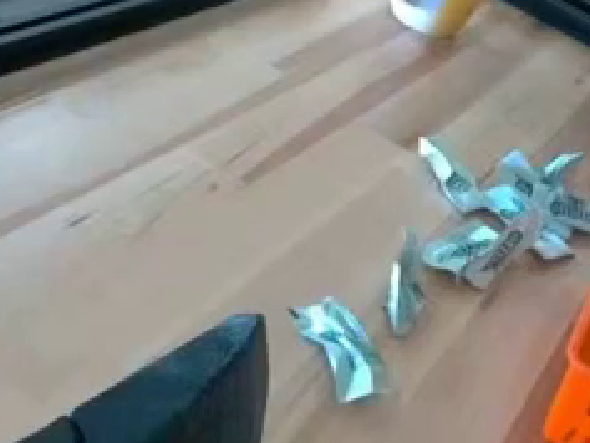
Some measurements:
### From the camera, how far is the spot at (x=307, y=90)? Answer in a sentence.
The spot at (x=307, y=90) lies at roughly 52.9 cm from the camera.

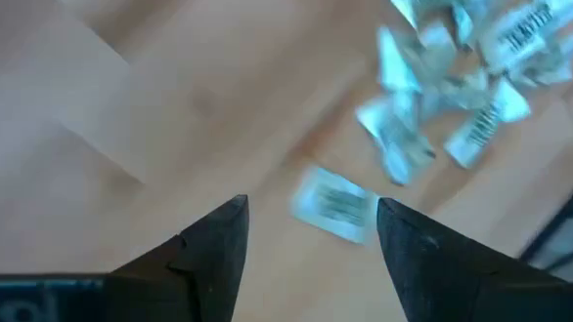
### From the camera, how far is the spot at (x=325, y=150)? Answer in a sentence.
The spot at (x=325, y=150) lies at roughly 18.8 cm from the camera.

